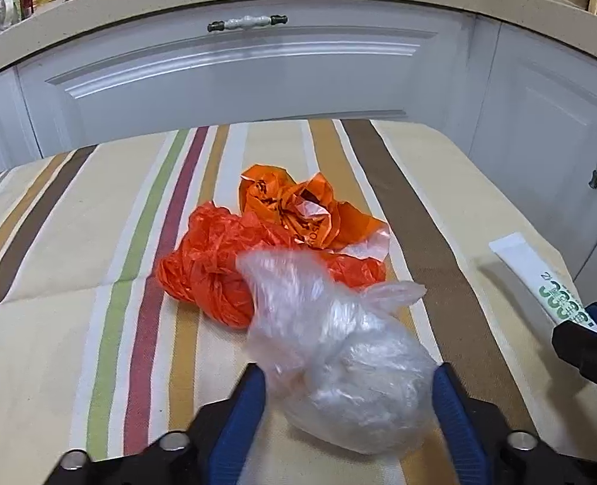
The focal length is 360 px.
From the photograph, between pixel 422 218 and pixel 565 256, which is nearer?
pixel 422 218

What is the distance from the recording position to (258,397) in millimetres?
105

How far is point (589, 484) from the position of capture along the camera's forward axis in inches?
1.88

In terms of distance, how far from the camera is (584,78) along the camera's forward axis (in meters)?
0.35

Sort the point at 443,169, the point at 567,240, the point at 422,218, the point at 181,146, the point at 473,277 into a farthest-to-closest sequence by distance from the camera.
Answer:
the point at 567,240
the point at 181,146
the point at 443,169
the point at 422,218
the point at 473,277

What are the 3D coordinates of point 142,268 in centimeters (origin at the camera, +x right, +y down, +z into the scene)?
(-9.1, 1.3, 19.6)

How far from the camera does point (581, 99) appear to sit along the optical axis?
36.9 centimetres

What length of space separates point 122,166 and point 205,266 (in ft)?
0.71

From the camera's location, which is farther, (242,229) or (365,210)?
(365,210)

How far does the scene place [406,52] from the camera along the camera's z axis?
22.42 inches

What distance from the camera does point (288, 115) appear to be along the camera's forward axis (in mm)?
605

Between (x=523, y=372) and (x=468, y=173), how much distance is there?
18.6 centimetres

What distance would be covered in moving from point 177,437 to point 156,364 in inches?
3.16

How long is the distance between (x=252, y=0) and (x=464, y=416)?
1.886ft

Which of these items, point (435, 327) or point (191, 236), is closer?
point (191, 236)

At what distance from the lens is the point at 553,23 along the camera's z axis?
35.5 cm

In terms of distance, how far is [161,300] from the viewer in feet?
0.58

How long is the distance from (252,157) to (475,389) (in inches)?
9.13

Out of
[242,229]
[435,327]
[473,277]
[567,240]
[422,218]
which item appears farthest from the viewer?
[567,240]

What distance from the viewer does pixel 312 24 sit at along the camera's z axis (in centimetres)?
50.7

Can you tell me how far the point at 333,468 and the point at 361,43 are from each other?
2.013 ft

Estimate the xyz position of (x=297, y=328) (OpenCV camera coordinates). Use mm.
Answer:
(-1, 26, 109)

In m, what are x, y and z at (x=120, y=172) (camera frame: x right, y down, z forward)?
(-0.156, -0.063, 0.286)
